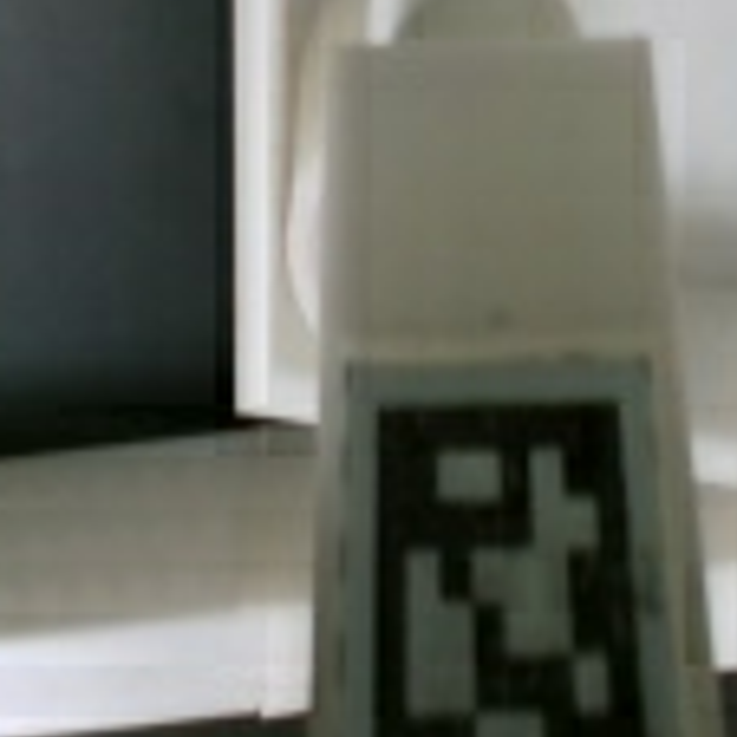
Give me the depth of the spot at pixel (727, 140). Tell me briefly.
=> Looks like 19.7 cm.
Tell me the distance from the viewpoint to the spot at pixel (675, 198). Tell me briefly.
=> Its depth is about 20.3 cm.
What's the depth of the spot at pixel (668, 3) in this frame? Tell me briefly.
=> It's 18.5 cm away.
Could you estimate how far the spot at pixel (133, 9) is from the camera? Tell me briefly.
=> Its depth is about 19.4 cm.
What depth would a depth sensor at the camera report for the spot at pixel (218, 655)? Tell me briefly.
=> Roughly 22.5 cm from the viewpoint.
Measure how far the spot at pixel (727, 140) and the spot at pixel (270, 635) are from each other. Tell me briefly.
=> About 11.0 cm, straight-line.
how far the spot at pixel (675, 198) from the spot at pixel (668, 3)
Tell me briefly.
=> The distance is about 2.7 cm.
